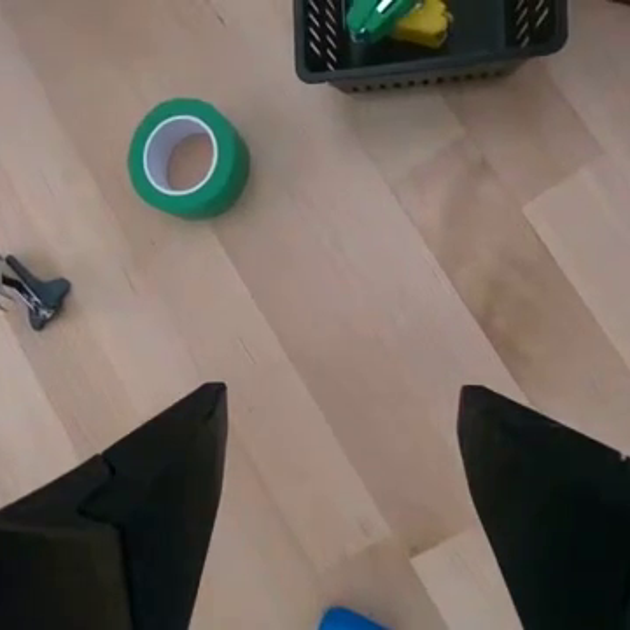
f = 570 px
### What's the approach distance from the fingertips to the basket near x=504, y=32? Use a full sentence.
Counting only the direction the gripper points, the basket is ahead of the jaw tips by 215 millimetres.

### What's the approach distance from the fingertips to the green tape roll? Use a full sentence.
Counting only the direction the gripper points, the green tape roll is ahead of the jaw tips by 220 millimetres.

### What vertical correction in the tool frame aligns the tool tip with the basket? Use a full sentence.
On the wrist cam picture, the basket is away from where the fingers aim, vertically, by 87 millimetres up.

